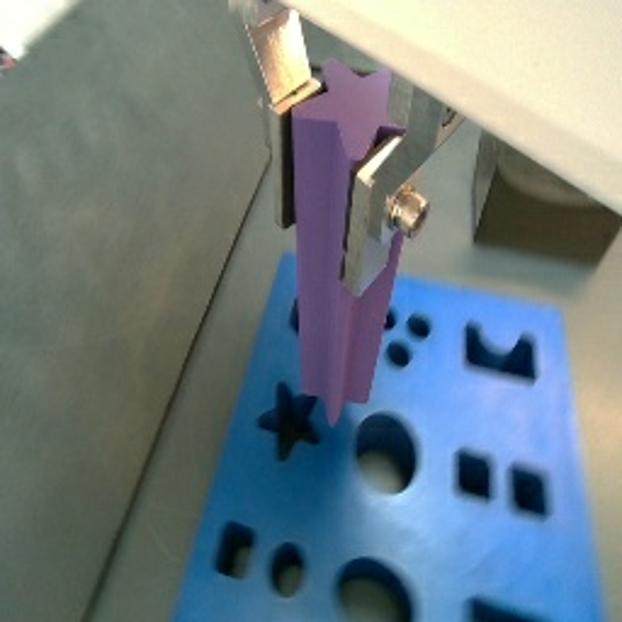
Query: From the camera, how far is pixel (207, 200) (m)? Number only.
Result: 0.397
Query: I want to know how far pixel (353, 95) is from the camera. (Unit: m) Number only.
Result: 0.133
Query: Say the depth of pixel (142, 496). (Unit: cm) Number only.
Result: 30.0
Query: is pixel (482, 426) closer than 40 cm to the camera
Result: Yep
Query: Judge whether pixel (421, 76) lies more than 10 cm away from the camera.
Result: Nope
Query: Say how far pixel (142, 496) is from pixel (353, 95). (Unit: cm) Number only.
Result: 27.7
